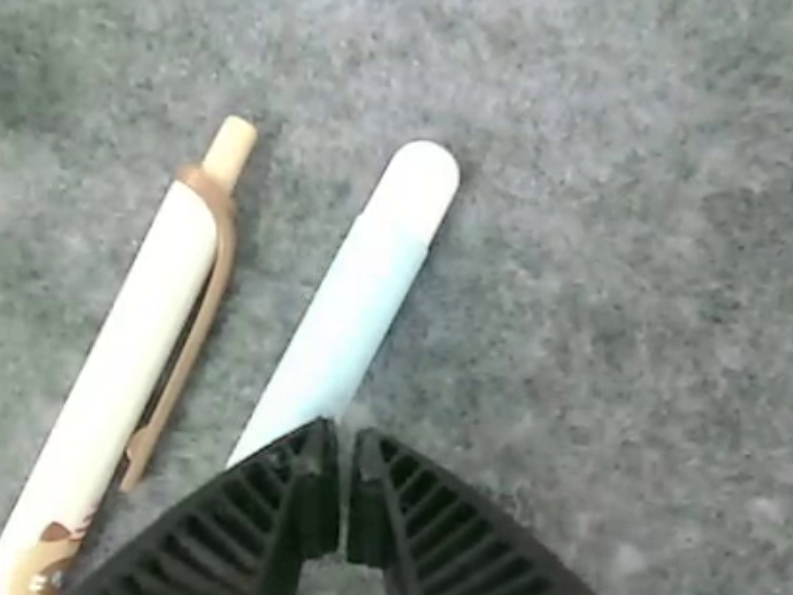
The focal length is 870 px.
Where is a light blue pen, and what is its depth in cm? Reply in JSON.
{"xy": [355, 299], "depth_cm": 12.9}
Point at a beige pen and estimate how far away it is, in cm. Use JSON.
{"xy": [131, 376], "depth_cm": 12.8}
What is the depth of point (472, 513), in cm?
10.9
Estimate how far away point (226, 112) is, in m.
0.142
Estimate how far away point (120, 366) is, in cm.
12.7
